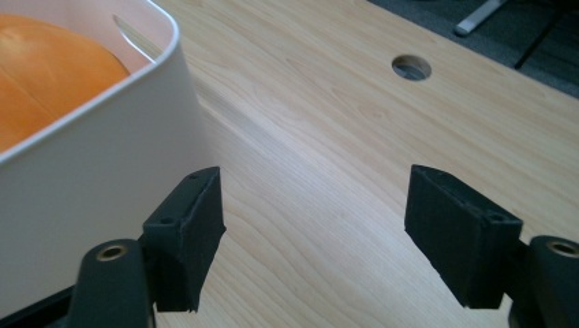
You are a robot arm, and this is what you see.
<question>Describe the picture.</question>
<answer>A black two-fingered gripper is open above a light wood-grain table, beside a white bin with a rounded orange object inside.</answer>
<question>From the camera, how far is the bin wall at (88, 178)? Round it.</question>
<answer>That's 16 cm.</answer>
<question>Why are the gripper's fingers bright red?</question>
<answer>They aren't red; they're black.</answer>
<question>How far does the surface at (103, 254) lie from the point of view of this shot? Round it.</question>
<answer>6 cm from the camera.</answer>
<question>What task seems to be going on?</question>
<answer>The open gripper seems to be moving near a white bin holding an orange object, perhaps to pick something up or after placing it.</answer>
